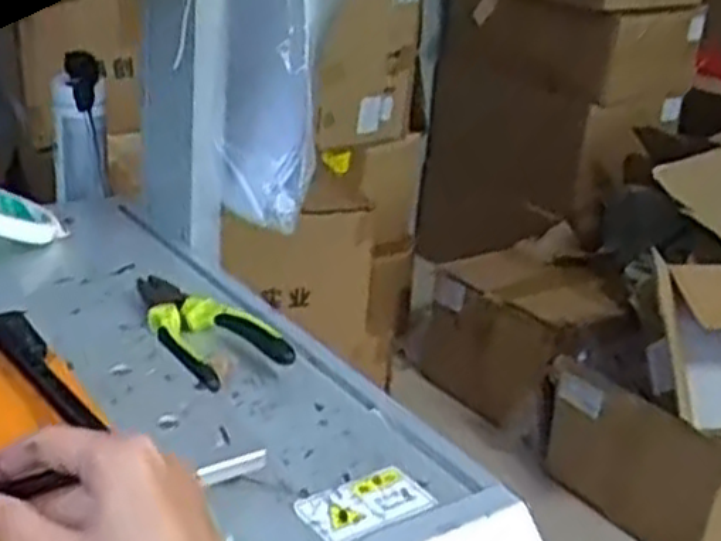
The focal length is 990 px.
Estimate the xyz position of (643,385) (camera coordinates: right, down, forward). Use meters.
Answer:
(0.611, 0.249, 2.152)

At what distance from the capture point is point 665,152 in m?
2.486

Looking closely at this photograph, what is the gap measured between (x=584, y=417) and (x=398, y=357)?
0.694m

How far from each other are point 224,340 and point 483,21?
2293 mm

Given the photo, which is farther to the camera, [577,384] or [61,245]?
[577,384]

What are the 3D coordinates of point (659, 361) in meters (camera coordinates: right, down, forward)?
(0.590, 0.180, 1.971)

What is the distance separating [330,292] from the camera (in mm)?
1829

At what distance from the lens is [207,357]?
2.070 ft

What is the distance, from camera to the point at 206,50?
763mm

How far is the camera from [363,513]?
0.512 m

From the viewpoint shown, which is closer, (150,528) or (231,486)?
(150,528)

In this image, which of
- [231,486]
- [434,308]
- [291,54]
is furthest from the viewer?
[434,308]

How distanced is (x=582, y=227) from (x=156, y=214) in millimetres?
2190

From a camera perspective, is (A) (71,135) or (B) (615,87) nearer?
(A) (71,135)

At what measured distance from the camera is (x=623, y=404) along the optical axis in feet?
6.030

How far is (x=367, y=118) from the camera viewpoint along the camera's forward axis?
85.64 inches

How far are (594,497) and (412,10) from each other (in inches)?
42.85

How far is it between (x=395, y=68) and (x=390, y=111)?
9.4 cm

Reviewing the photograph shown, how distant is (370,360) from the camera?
1.903m

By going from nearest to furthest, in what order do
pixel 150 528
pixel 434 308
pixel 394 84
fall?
pixel 150 528
pixel 394 84
pixel 434 308

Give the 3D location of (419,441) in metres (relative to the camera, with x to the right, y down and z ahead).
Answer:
(0.035, 0.100, 0.581)

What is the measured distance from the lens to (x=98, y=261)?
0.803m

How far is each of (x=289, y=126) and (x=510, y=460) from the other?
159.3 centimetres
